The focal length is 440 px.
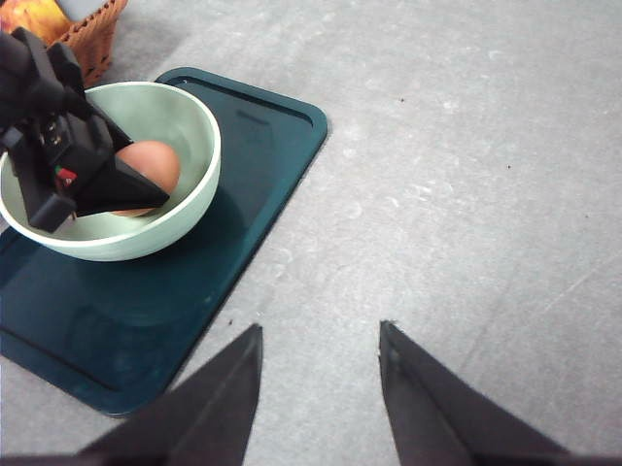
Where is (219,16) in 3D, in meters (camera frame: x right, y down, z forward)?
(-0.103, -0.222, 0.454)

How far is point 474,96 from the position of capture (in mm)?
386

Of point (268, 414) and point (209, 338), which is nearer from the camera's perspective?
point (268, 414)

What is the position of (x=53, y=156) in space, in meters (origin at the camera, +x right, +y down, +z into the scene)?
(-0.130, -0.037, 0.217)

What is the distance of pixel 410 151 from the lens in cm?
35.2

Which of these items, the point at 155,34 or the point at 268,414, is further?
the point at 155,34

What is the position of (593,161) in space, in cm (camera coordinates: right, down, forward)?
(21.3, -5.5, 34.4)

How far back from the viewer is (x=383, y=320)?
27.6 centimetres

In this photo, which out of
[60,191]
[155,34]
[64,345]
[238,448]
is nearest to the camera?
[238,448]

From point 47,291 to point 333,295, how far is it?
185 mm

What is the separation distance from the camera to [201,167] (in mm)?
300

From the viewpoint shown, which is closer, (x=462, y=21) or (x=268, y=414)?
(x=268, y=414)

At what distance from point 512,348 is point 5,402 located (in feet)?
0.981

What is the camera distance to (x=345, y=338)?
0.271 m

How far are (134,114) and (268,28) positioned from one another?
19.7 cm

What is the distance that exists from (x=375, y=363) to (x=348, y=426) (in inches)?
1.52

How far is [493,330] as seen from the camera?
272 mm

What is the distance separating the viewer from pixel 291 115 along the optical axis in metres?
0.369

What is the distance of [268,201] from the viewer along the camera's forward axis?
31.7 centimetres

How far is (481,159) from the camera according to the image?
34.7cm

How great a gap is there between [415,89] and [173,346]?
11.41 inches

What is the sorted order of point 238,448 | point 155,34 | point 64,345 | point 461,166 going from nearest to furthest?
point 238,448 → point 64,345 → point 461,166 → point 155,34

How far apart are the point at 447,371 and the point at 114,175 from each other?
217mm
